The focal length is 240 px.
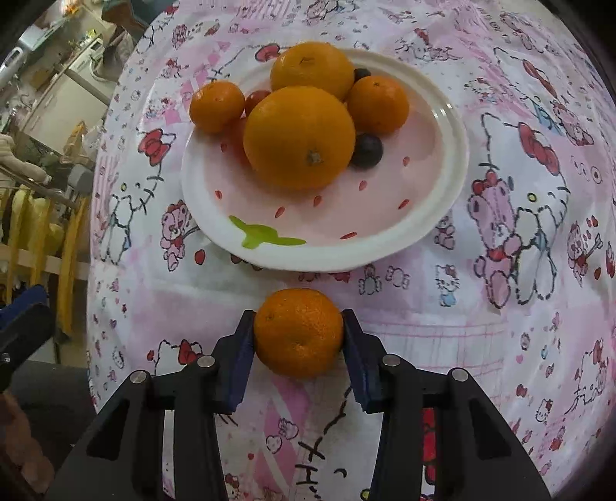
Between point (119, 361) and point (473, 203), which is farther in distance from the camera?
point (119, 361)

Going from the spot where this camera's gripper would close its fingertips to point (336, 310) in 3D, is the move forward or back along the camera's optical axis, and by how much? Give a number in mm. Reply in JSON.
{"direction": "back", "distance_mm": 23}

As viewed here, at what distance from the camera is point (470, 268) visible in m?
0.110

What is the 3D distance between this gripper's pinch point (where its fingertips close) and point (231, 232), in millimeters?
64

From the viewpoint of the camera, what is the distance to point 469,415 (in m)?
0.044

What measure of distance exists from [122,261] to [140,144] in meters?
0.111

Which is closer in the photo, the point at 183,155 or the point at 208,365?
the point at 208,365

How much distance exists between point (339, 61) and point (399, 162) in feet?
0.267

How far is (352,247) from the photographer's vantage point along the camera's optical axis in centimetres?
11.4

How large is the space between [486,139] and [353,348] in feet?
0.529

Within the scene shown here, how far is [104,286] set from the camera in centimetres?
15.9

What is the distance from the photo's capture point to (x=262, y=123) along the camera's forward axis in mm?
109

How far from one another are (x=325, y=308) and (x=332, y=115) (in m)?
0.097

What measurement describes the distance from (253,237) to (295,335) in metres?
0.062

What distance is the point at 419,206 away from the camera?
0.113 meters

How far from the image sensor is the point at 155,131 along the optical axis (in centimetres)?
17.6

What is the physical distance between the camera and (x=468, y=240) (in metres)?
0.112

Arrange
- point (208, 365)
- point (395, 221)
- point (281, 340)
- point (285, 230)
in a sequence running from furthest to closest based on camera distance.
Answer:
point (285, 230) > point (395, 221) > point (281, 340) > point (208, 365)

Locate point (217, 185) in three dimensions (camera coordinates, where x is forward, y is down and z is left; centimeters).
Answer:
(15.6, -5.0, 5.7)

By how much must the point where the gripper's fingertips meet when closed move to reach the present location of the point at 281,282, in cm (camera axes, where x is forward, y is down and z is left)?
(0.9, -2.1, 1.1)

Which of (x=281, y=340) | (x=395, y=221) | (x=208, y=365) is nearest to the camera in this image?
(x=208, y=365)

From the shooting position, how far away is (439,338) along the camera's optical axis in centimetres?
10.7

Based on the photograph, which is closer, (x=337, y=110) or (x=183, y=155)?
(x=337, y=110)

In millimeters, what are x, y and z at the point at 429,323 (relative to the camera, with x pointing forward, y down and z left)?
(111, 36, -70)

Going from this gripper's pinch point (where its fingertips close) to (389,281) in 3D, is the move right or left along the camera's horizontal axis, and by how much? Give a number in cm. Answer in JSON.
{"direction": "right", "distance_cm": 4.8}

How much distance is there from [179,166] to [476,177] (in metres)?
0.219

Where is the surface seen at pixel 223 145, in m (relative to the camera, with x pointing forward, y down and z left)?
(0.165, -0.087, 0.059)
